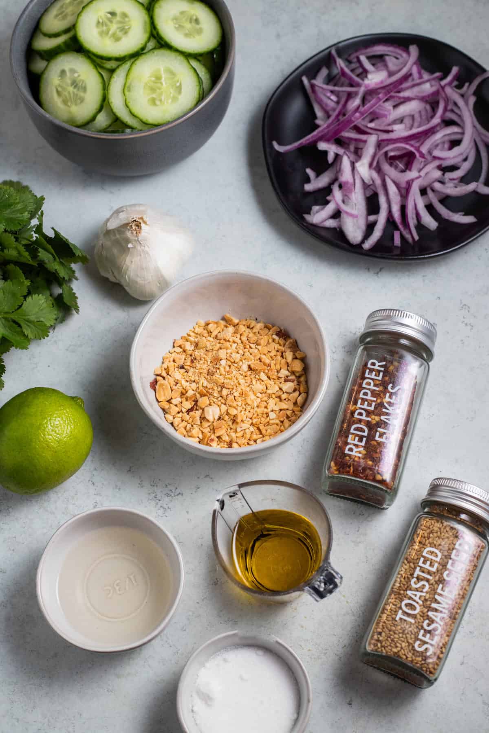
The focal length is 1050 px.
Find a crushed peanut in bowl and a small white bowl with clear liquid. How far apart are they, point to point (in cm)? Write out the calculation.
Crushed peanut in bowl: pixel (232, 382), depth: about 55.9 cm
Small white bowl with clear liquid: pixel (109, 580), depth: about 55.1 cm
Gap across the image: about 12.2 cm
Depth gap = 55.9 - 55.1 = 0.8 cm
Distance = sqrt(gap across the image^2 + depth gap^2) = sqrt(12.2^2 + 0.8^2) = 12.2 cm
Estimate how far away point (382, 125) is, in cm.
60.1
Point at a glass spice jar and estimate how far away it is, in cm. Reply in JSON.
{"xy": [379, 407], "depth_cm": 55.0}
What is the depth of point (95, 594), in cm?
54.8
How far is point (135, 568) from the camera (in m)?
0.552
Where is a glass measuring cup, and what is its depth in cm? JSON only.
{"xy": [273, 500], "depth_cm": 54.1}
